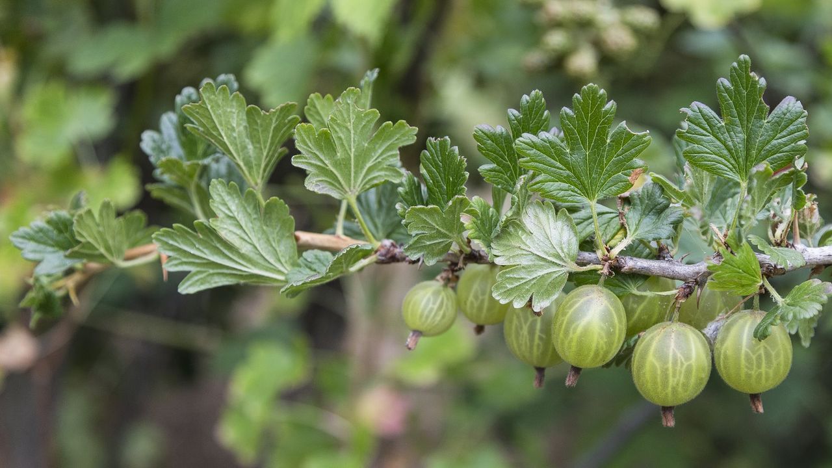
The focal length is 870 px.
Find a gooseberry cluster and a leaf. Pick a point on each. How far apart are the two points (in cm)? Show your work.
Gooseberry cluster: at (608, 331), depth ≈ 18.0 cm
Leaf: at (233, 242), depth ≈ 20.1 cm
Difference across the image ≈ 8.4 cm
Depth difference = 20.1 - 18.0 = 2.1 cm
Straight-line distance = √(difference across the image² + depth difference²) = √(8.4² + 2.1²) = 8.7 cm
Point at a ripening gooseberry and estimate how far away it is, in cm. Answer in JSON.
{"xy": [671, 366], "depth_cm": 17.8}
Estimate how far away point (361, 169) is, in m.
0.201
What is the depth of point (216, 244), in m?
0.202
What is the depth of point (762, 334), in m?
0.173
